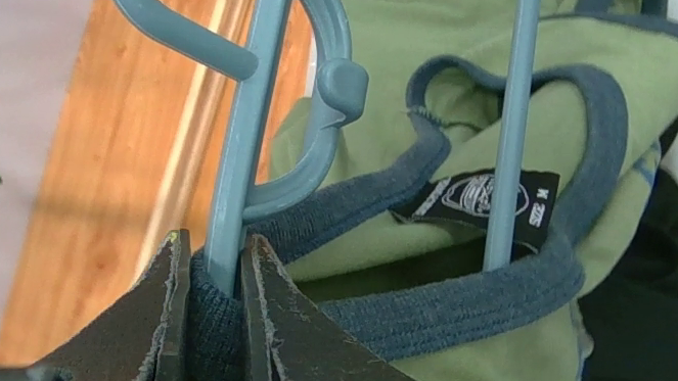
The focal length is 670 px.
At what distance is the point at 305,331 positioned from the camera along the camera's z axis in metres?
0.091

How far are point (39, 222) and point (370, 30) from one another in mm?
592

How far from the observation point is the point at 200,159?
727 mm

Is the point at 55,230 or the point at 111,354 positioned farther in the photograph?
the point at 55,230

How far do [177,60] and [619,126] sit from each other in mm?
599

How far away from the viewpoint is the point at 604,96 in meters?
0.310

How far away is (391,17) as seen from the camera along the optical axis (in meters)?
0.419

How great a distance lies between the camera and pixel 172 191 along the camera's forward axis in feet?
2.297

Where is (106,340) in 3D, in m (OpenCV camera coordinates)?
(-0.030, 0.020, 0.083)

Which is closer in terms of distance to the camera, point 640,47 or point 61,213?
point 640,47

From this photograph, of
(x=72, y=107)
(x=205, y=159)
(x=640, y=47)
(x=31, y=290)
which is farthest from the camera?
(x=72, y=107)

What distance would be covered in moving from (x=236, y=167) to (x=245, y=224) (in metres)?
0.013

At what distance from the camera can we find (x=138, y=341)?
0.274 ft

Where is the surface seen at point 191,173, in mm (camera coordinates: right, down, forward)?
(-163, -19, 718)

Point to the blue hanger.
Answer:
[258, 28]

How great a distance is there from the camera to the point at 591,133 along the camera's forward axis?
302 millimetres

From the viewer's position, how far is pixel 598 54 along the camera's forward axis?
0.339m

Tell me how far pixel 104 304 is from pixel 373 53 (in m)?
0.483
